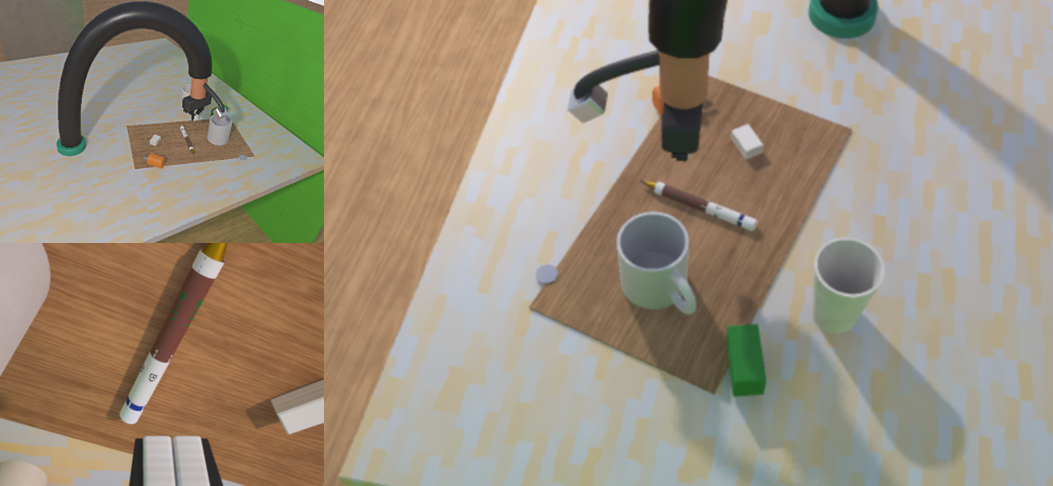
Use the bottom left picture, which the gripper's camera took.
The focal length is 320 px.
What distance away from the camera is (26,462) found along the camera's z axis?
0.268m

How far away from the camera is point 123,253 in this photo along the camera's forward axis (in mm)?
164

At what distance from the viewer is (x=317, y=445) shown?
10.19 inches

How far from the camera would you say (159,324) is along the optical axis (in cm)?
19.0

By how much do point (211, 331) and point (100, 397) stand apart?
0.290ft

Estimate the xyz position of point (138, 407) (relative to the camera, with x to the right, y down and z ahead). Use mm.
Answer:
(-15, 28, 211)

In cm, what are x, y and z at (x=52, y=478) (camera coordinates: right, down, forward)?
(-9.7, 10.1, 28.3)

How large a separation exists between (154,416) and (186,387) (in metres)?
0.035

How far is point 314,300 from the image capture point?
0.605ft

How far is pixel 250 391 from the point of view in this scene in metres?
0.223

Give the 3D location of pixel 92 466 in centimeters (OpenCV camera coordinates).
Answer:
(-5.9, 8.7, 27.4)

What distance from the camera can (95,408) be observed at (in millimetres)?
229

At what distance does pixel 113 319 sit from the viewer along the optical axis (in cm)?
18.7

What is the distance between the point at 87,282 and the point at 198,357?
81mm

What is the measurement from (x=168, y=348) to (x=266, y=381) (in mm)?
77

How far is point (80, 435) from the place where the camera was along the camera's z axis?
0.245 m
